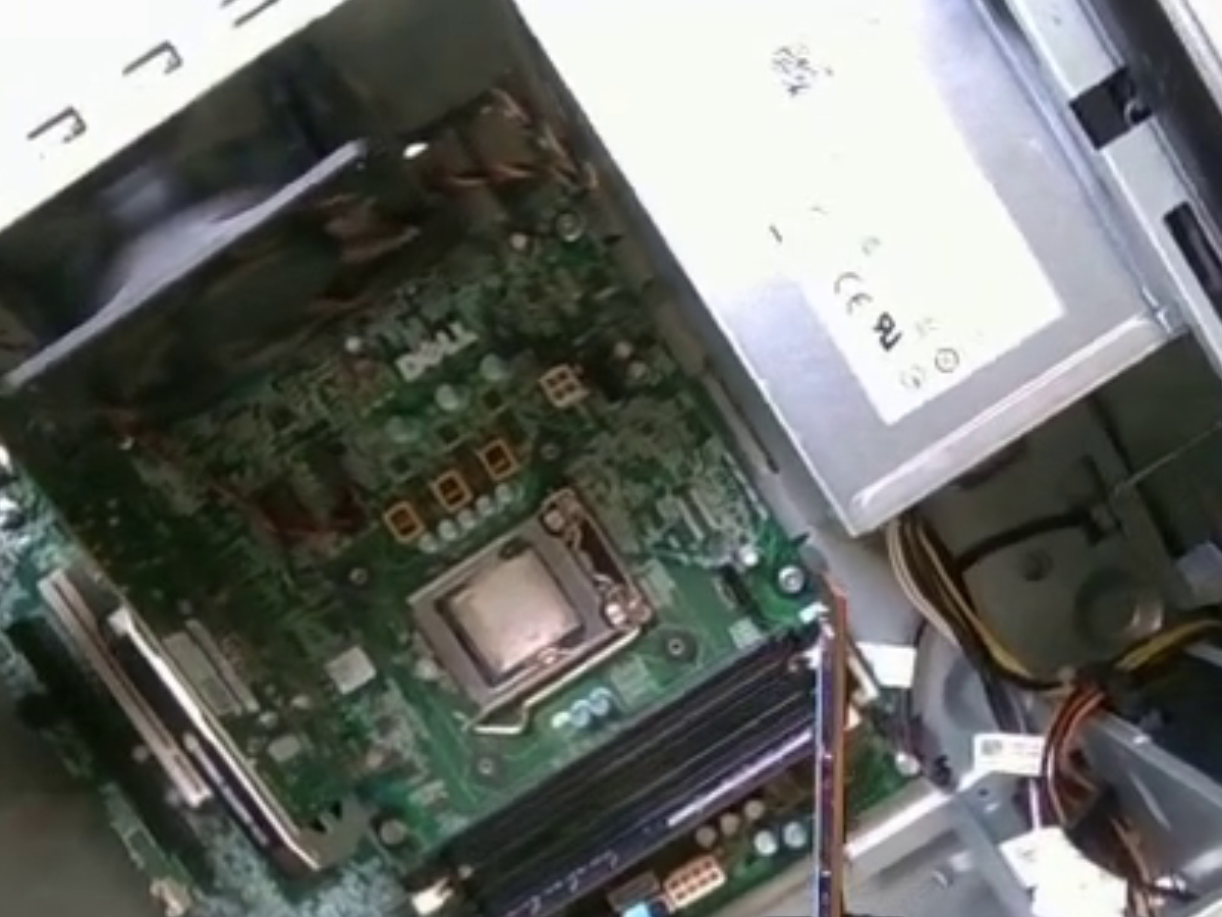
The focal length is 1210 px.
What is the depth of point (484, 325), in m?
0.39
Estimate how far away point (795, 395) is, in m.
0.25
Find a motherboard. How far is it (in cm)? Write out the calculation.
Position in the image: (383, 570)
Edge pixels: (103, 796), (715, 409)
Span in pixels = √((715 - 103)² + (796 - 409)²) = 724 px
True span ≈ 24.2 cm
Distance from the camera = focal length × true span / span in pixels = 1210 × 24.2 / 724 = 40.4 cm
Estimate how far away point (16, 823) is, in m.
0.37
